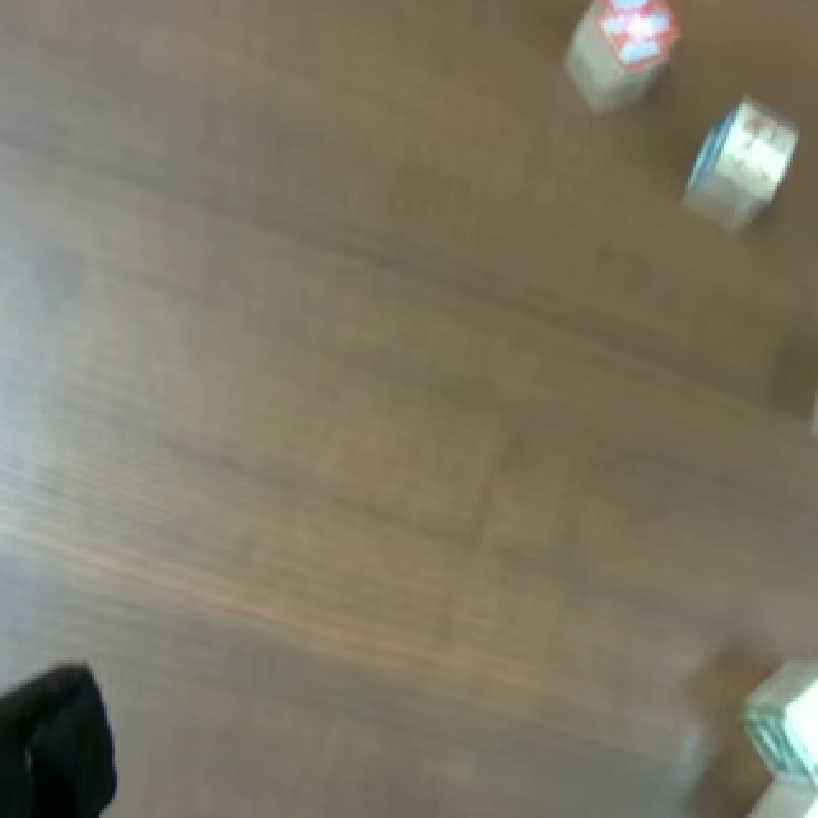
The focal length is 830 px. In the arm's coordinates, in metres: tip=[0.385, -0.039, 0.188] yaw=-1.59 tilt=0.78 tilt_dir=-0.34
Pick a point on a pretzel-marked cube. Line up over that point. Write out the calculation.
Pretzel-marked cube: pixel (628, 34)
Spot straight below the gripper: (322, 670)
Error right in the image ≈ 0.107 m
Error up in the image ≈ 0.264 m
Image right, in the arm's axes = (cos(yaw), sin(yaw)) = (cos(-1.59), sin(-1.59)) = (-0.019, -1.000)
Image up, in the arm's axes = (-sin(yaw), cos(yaw)) = (1.000, -0.019)
Move = error right × image right + error up × image up = 0.107 × (-0.019, -1.000) + 0.264 × (1.000, -0.019) = (0.262, -0.112) m
Goal = tip + move = (0.385, -0.039) + (0.262, -0.112) = (0.647, -0.151) m
Distance to move = √(0.262² + (-0.112)²) = 0.285 m
Lined up to begin with (within 0.02 m)? 0.285 ≥ 0.02, so no
